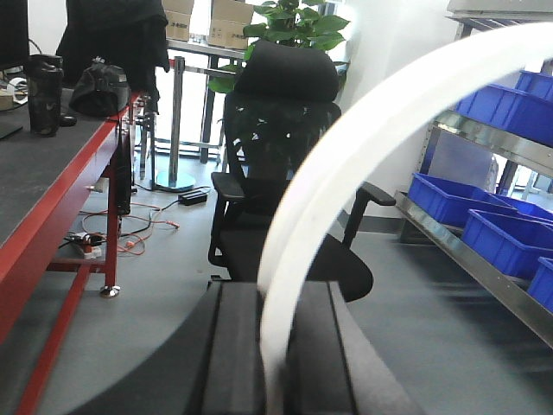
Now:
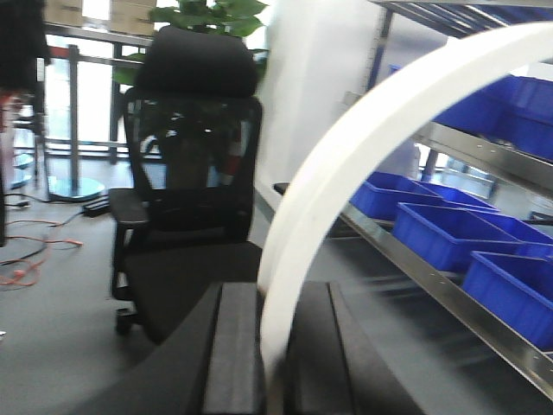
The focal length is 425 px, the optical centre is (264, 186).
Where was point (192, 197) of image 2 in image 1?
[274, 187]
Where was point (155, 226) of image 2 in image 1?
[242, 209]
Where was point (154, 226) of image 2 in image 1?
[244, 208]
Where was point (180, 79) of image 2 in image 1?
[271, 86]
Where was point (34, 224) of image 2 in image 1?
[140, 207]
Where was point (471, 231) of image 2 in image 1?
[545, 242]
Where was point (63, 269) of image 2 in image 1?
[162, 245]
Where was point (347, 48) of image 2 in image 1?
hidden
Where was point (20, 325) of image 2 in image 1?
[128, 284]
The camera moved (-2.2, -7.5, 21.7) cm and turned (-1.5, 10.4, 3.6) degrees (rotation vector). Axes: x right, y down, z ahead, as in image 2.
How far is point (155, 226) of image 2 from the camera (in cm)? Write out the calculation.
In image 1: (242, 209)
Lens distortion: small
Without the rotation = (242, 209) rotated by (1.5, -10.4, -3.6) degrees = (164, 202)
Parallax in y = 202 - 226 = -24 px
Pixels from centre = 202 - 186 = 16 px
Depth = (focal length * move down - pixels from centre * move ahead) / parallax = (425 * (-7.5) - 16 * 21.7) / (-24) = (-3187.5 - 347.2) / (-24) = -3534.7 / (-24) = 147.3 cm
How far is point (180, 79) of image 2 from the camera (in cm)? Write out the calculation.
In image 1: (271, 86)
Lens distortion: small
Without the rotation = (271, 86) rotated by (1.5, -10.4, -3.6) degrees = (186, 75)
Parallax in x = 186 - 180 = 6 px, too small to triangulate
Estimated depth ≈ 143.7 cm
